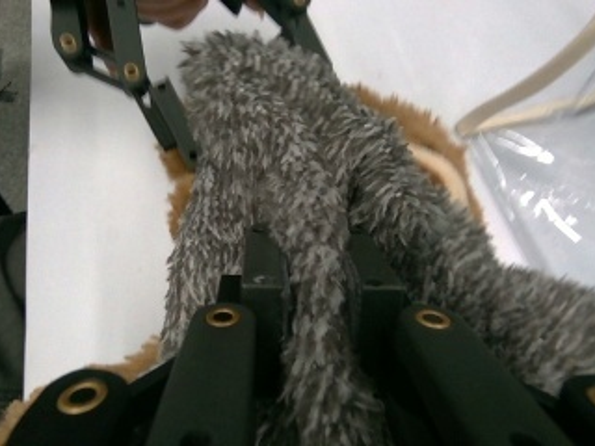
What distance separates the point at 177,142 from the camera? Approx. 15 centimeters.
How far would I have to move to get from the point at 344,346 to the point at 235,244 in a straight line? Approx. 4 centimeters.
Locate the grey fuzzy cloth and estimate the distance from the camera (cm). 305,177, 10 centimeters
